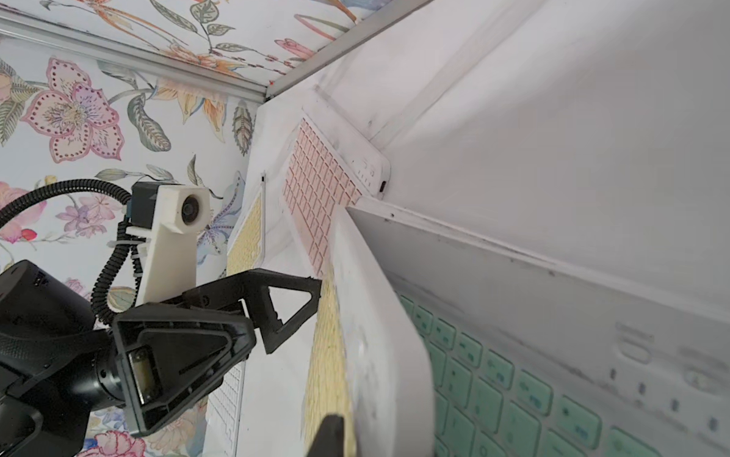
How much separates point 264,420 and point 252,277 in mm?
252

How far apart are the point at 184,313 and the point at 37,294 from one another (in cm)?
12.7

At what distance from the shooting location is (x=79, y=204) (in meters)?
0.74

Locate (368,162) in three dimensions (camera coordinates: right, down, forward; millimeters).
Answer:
(3, -51, 332)

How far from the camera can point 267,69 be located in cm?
69.9

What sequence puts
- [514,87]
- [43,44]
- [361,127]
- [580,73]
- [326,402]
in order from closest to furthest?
[580,73] → [514,87] → [326,402] → [361,127] → [43,44]

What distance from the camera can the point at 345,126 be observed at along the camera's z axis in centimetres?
38.4

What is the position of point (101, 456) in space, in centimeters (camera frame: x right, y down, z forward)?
(-50.2, 40.2, 80.7)

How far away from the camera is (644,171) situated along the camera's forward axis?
0.15 metres

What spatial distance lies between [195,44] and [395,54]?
46.6 cm

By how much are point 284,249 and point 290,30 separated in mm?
260

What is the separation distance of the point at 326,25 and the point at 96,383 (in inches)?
15.66

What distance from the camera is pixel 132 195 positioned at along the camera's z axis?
11.34 inches

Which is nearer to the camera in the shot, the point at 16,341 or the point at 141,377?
the point at 141,377

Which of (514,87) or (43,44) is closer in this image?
(514,87)

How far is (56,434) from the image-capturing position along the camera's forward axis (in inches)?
11.82

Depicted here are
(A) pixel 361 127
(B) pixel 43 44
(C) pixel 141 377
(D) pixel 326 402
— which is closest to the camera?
(C) pixel 141 377

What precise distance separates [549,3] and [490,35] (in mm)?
39

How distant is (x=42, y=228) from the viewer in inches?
28.48

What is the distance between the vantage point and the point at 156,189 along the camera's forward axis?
0.28 m

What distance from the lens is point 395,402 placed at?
0.214ft

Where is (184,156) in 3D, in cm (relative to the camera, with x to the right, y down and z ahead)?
(-35.5, -13.4, 80.3)
